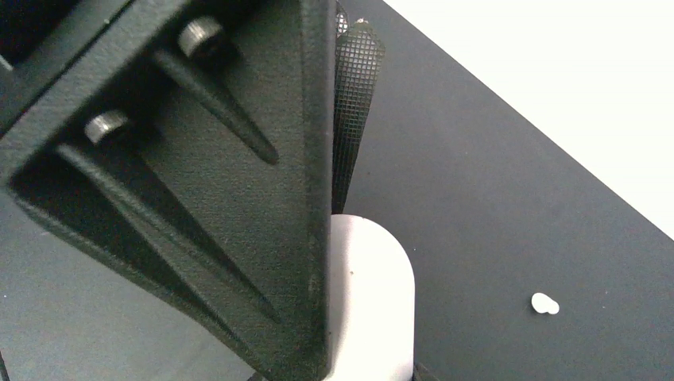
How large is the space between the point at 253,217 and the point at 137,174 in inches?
0.87

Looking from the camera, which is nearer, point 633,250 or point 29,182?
point 29,182

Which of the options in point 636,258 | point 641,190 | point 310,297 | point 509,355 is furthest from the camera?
point 641,190

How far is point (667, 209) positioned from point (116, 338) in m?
0.702

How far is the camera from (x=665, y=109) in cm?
46.2

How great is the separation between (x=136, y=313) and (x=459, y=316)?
0.960 feet

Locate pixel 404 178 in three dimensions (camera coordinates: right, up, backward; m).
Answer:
(0.090, 0.016, -0.433)

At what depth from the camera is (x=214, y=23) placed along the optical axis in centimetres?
5.3

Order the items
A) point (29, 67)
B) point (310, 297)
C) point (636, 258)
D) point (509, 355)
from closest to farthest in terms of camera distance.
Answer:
1. point (29, 67)
2. point (310, 297)
3. point (509, 355)
4. point (636, 258)

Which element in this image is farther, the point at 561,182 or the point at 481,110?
the point at 481,110

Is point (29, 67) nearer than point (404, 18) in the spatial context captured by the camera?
Yes

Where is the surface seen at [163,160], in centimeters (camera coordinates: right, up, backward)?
(-3.1, 0.6, -6.3)

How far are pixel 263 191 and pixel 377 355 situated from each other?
0.051 metres

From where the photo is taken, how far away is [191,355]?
0.265 meters

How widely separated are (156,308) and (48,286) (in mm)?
82

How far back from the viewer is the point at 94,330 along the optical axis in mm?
258

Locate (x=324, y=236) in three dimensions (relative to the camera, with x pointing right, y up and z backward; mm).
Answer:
(-2, -9, -68)

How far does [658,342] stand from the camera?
0.385m

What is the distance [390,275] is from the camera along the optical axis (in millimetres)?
88

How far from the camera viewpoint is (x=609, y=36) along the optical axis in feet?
1.568

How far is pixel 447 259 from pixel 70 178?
14.51 inches

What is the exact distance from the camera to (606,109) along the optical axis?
510 mm

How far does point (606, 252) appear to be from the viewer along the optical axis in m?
0.450
